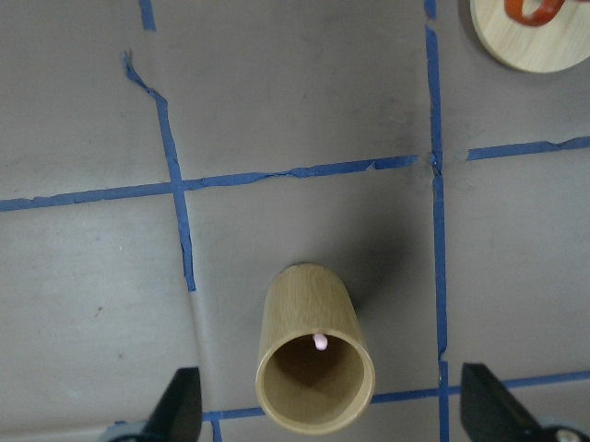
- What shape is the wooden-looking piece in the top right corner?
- It looks round and flat, like a disc, though part of it is out of view.
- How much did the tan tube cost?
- Can't tell from the photo.
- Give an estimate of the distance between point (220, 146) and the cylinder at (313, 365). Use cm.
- approximately 20.9cm
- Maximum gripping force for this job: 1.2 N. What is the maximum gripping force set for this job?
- The maximum gripping force is set to 1.2 N.
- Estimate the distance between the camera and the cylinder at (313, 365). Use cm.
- approximately 37.2cm
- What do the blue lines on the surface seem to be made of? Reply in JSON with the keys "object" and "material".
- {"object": "blue lines", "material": "adhesive tape"}
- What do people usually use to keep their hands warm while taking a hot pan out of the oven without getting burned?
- Oven mitts.
